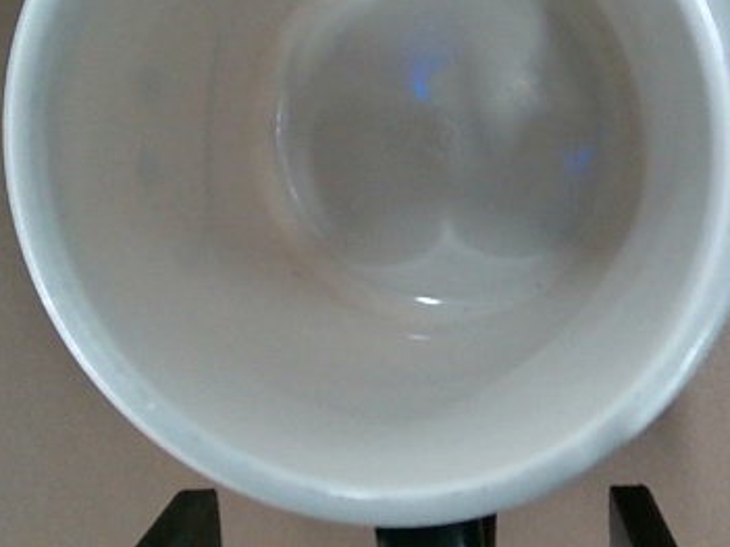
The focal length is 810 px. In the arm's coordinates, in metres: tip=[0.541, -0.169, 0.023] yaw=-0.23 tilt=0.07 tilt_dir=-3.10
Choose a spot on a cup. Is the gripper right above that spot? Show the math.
Cup: pixel (387, 125)
Going straight down, the gripper lands at: (415, 510)
Gap right in the picture ≈ -0.008 m
Gap up in the picture ≈ 0.077 m
Picture right, in the arm's axes = (cos(yaw), sin(yaw)) = (cos(-0.23), sin(-0.23)) = (0.974, -0.228)
Picture up, in the arm's axes = (-sin(yaw), cos(yaw)) = (0.228, 0.974)
Move = gap right * picture right + gap up * picture up = -0.008 * (0.974, -0.228) + 0.077 * (0.228, 0.974) = (0.010, 0.077) m
Goal = tip + move = (0.541, -0.169) + (0.010, 0.077) = (0.551, -0.092) m
Distance to move = sqrt(0.010^2 + 0.077^2) = 0.078 m
Lined up (within 0.02 m)? 0.078 >= 0.02, so no
